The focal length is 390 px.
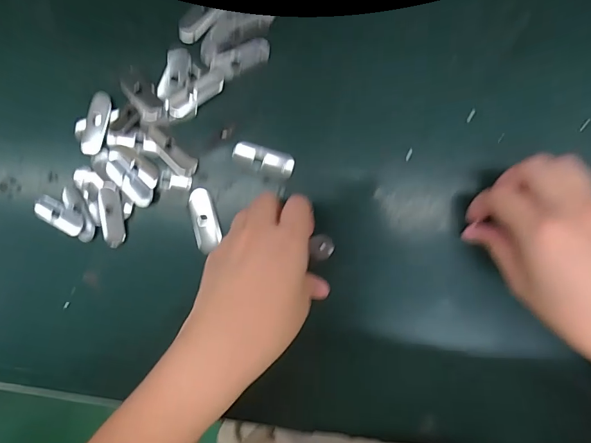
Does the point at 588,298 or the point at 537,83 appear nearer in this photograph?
the point at 588,298

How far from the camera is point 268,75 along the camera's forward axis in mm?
319

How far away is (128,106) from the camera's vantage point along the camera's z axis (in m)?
0.322

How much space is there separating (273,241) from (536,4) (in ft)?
0.859

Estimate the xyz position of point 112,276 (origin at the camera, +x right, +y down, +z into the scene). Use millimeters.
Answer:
(-159, 47, 330)

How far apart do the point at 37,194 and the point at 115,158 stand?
8.1 centimetres

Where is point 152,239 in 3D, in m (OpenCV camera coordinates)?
(-0.123, 0.016, 0.329)

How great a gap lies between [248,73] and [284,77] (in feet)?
0.097

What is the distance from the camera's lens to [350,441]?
0.296 m

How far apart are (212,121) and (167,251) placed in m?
0.116

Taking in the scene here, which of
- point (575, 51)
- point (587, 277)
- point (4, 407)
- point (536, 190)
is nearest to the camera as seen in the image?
point (587, 277)

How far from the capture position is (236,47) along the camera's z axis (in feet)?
1.046

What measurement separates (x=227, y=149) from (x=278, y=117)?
0.163ft

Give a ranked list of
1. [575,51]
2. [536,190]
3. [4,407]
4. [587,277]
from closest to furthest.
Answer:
[587,277] → [536,190] → [575,51] → [4,407]

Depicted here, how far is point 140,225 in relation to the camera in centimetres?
32.9

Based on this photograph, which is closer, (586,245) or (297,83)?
(586,245)

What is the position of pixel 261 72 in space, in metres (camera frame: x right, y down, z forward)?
(-0.029, -0.122, 0.319)

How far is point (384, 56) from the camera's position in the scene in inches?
12.67

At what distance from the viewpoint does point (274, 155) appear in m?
0.317

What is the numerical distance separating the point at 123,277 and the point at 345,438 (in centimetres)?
22.3

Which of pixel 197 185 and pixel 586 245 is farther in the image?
pixel 197 185

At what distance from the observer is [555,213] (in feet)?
0.752

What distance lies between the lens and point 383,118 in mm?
332
